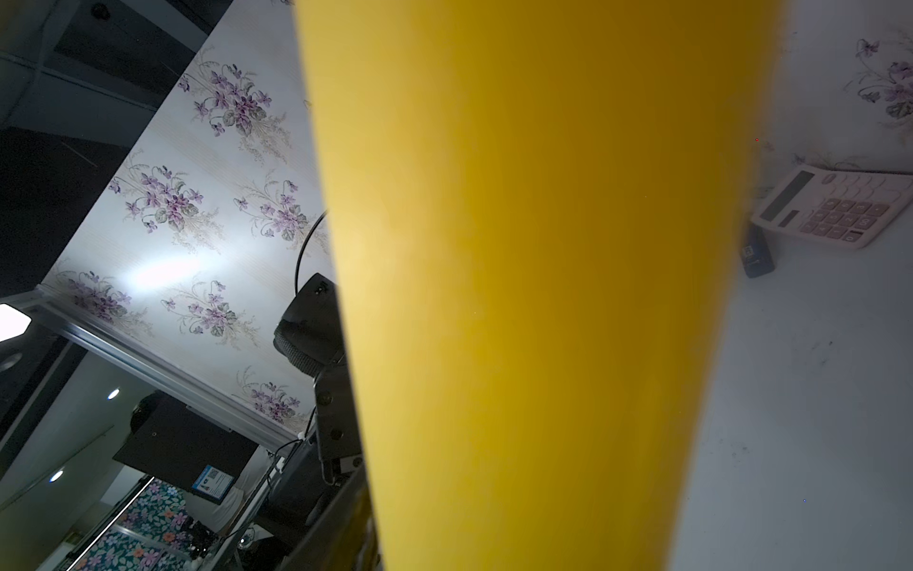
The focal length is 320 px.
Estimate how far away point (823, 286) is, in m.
0.46
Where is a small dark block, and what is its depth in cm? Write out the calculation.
Location: (756, 255)
Edges: (746, 228), (762, 275)
Apparent size = √((762 - 746)² + (275 - 228)²) = 50 px
Actual size ≈ 8.0 cm
Distance = focal length × actual size / apparent size = 320 × 8.0 / 50 = 51.2 cm
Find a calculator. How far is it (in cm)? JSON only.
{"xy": [835, 207], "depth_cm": 49.6}
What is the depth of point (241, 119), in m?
0.58
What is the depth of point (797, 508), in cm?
35.5
